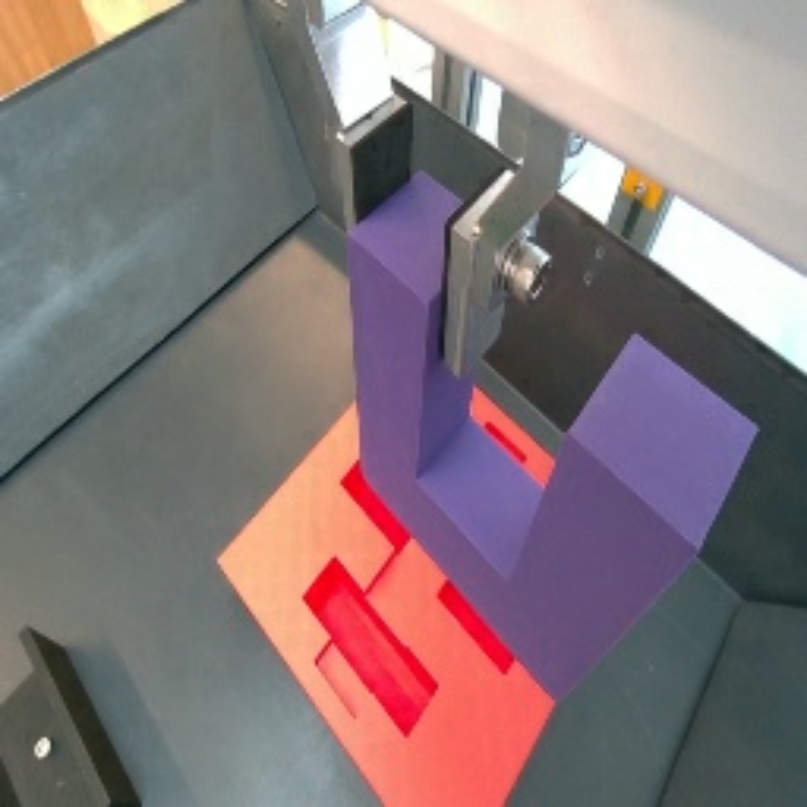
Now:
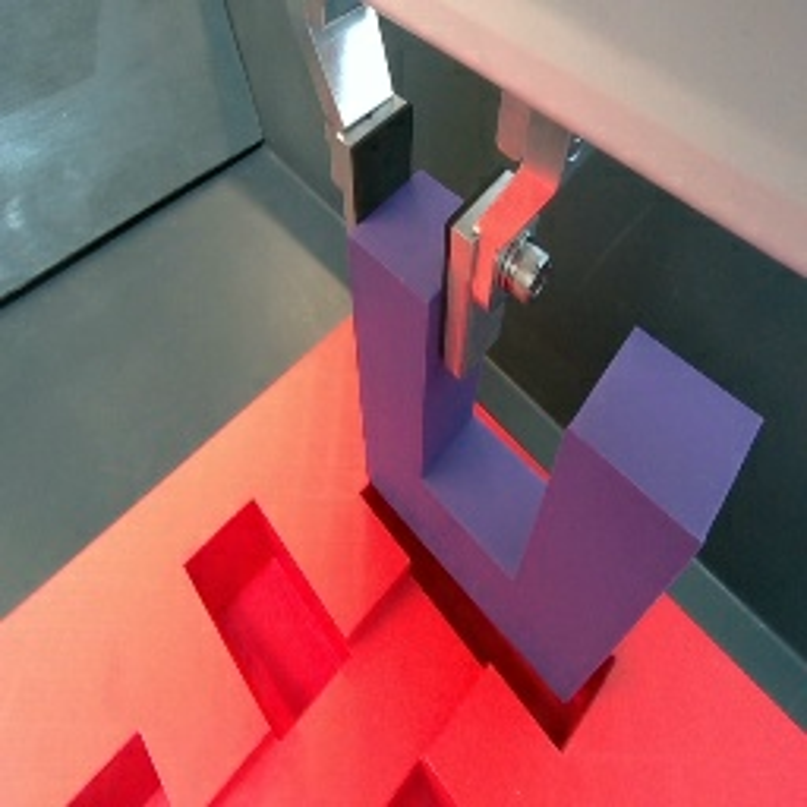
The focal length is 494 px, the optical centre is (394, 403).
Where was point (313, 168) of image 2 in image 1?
hidden
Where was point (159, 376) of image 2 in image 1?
[279, 382]
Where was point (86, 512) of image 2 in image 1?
[254, 466]
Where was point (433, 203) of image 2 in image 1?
moved
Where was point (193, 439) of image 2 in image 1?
[309, 419]
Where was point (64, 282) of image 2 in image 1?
[202, 321]
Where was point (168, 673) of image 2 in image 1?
[342, 531]
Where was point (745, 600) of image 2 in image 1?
hidden
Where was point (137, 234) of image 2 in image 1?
[243, 284]
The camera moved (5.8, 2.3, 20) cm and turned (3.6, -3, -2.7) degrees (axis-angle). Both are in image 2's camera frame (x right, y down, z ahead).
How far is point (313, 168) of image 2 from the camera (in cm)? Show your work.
Match in image 1: hidden, so can't triangulate
Depth: about 38.0 cm
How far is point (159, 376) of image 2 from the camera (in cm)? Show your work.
Match in image 1: (279, 382)
Lens distortion: small
With the camera's turn undone = (279, 382) rotated by (-3.6, 3, 2.7) degrees = (306, 408)
Shift in x = 306 - 159 = 147 px
Pixels from centre = 306 - 394 = -88 px
Depth = (focal length * move right - pixels from centre * move ahead) / shift = (494 * 5.8 - (-88) * 20) / 147 = (2865.2 - (-1760)) / 147 = 4625.2 / 147 = 31.5 cm
